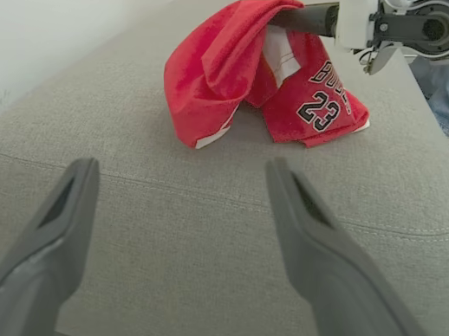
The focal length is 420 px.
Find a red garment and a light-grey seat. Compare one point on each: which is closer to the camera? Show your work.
Red garment: pixel (250, 62), depth ≈ 35.7 cm
Light-grey seat: pixel (185, 302), depth ≈ 41.2 cm
Depths: 35.7 < 41.2
Closer: red garment
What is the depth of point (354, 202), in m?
0.374
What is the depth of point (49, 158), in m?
0.435
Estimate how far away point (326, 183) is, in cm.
38.7
